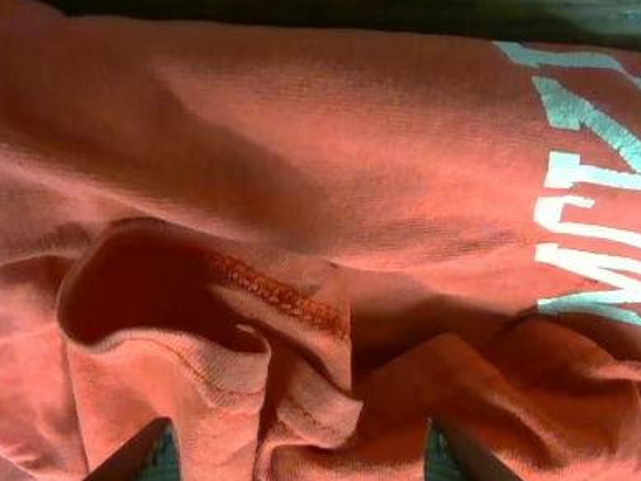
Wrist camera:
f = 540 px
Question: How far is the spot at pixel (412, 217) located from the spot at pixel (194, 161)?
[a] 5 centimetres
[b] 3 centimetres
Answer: [a] 5 centimetres

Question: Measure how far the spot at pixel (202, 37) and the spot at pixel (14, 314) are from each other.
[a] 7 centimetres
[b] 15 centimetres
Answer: [a] 7 centimetres

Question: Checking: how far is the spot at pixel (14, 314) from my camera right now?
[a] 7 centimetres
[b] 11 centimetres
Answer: [b] 11 centimetres

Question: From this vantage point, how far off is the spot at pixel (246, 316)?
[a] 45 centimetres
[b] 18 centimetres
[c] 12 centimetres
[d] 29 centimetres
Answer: [c] 12 centimetres

